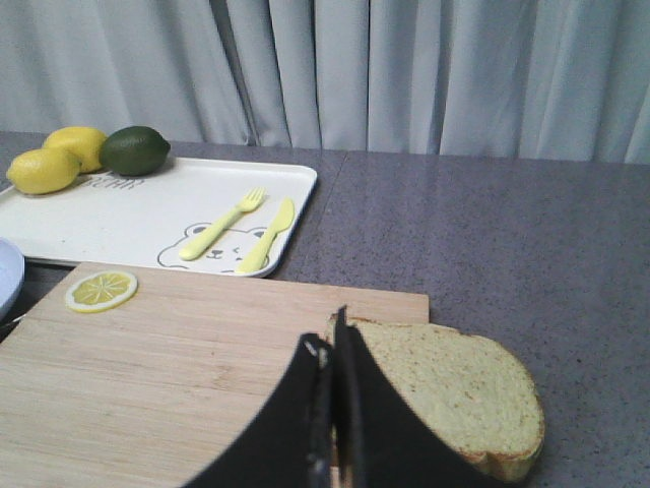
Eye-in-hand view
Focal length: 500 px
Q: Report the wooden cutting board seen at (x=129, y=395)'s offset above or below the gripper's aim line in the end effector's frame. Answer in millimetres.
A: down: 155mm
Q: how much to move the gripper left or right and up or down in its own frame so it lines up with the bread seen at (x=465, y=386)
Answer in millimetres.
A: right: 88mm, then down: 136mm
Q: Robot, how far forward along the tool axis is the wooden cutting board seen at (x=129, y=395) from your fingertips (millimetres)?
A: 184mm
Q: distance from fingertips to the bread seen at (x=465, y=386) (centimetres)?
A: 23.6cm
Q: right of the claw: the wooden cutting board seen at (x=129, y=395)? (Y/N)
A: N
